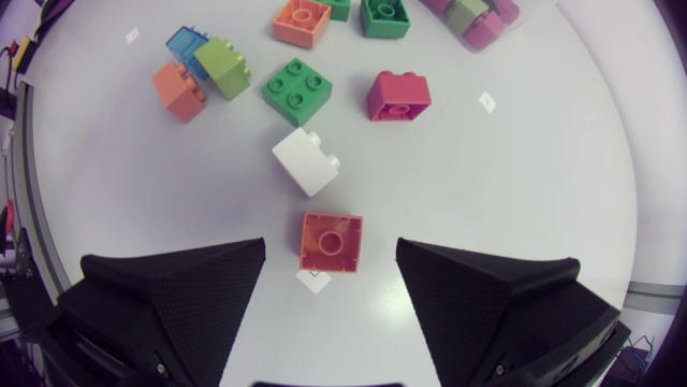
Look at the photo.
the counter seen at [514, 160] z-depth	6.7 in.
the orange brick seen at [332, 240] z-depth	5.2 in.
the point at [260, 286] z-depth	5.6 in.
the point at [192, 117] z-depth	5.8 in.
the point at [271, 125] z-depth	6.0 in.
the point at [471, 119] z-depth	6.6 in.
